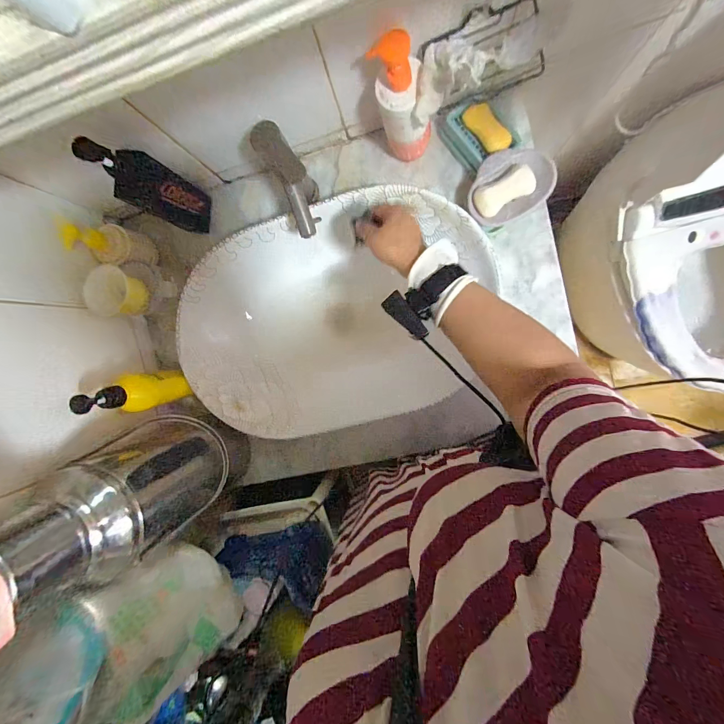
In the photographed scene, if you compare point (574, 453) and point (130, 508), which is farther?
point (130, 508)

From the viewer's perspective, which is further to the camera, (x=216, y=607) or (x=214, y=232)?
(x=214, y=232)

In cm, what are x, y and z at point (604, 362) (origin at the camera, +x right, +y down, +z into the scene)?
(88.6, 0.1, 121.2)

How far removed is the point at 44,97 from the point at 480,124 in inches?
22.72

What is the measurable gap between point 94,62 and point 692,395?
68.05 inches

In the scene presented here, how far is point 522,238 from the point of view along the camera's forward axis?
57.9 cm

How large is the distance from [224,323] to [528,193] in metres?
0.587

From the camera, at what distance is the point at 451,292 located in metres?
0.390

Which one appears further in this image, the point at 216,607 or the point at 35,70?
the point at 216,607

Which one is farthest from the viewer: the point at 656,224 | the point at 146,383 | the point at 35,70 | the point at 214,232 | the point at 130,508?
the point at 656,224

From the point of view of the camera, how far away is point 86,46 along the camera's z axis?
200 millimetres

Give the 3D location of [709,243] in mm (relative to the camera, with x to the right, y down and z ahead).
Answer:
(829, -282, 789)

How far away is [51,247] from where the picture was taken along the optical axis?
53.3 cm

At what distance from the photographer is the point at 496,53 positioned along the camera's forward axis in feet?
1.432

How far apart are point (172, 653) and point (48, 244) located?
24.29 inches

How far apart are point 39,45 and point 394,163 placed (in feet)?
1.666

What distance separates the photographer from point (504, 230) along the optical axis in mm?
581

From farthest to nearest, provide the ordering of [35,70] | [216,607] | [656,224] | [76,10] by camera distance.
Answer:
1. [656,224]
2. [216,607]
3. [35,70]
4. [76,10]

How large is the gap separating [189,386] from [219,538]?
0.273 m

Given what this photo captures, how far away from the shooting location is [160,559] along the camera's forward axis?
1.556 ft

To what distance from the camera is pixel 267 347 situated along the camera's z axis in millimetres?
693

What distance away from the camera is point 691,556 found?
0.155 meters

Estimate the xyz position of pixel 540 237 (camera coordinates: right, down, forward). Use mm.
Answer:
(309, -215, 574)
